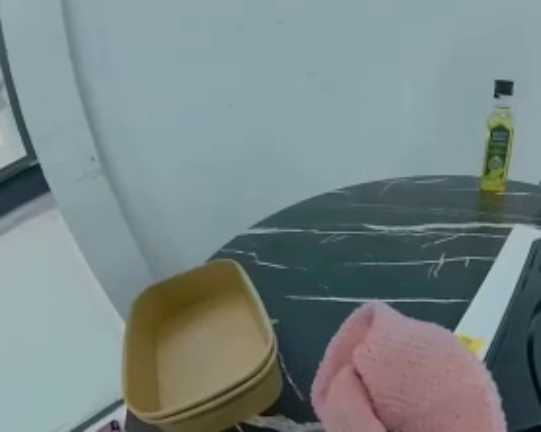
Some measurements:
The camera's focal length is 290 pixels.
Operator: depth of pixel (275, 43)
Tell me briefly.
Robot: About 0.729 m.
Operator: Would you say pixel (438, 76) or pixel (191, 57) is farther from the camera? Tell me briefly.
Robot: Pixel (438, 76), it's more distant.
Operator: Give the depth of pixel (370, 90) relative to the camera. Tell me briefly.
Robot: I'd estimate 0.893 m.
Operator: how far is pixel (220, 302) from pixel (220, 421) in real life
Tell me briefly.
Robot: I get 0.144 m.
